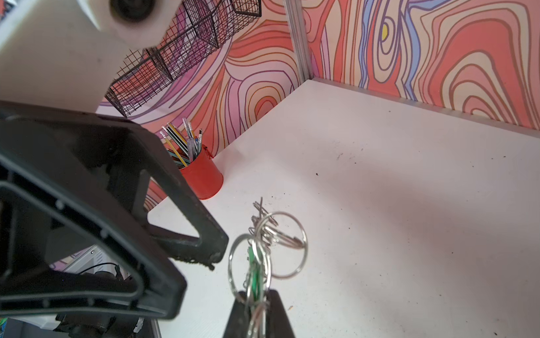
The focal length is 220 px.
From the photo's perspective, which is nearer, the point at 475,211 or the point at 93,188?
the point at 93,188

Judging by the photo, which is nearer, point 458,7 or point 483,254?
point 483,254

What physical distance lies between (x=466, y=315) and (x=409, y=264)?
75mm

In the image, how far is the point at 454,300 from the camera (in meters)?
0.307

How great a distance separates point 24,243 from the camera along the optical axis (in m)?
0.073

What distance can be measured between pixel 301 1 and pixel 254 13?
24.5 centimetres

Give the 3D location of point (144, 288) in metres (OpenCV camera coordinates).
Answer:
(-0.043, 0.039, 0.072)

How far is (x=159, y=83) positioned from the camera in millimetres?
551

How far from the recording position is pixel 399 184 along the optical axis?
437 mm

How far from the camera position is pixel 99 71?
4.03 inches

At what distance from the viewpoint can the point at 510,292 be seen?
298 mm

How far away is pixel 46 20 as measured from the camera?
0.249ft

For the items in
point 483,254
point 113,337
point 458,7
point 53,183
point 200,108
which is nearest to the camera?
point 53,183

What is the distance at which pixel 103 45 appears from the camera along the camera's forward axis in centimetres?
9.5

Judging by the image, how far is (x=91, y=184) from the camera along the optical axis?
7.3 centimetres

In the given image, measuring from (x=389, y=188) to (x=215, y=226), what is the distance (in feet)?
1.360

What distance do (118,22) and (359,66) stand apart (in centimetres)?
68.0

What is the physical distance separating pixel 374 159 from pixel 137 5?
489mm

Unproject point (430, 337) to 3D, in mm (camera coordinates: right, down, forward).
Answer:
(202, 199, 290)

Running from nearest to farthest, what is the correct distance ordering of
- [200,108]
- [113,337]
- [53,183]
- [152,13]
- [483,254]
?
[53,183] → [152,13] → [483,254] → [113,337] → [200,108]

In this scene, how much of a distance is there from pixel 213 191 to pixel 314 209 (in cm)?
26.1

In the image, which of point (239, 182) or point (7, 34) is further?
point (239, 182)

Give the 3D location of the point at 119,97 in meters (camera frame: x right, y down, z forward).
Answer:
(-0.356, -0.158, 0.500)
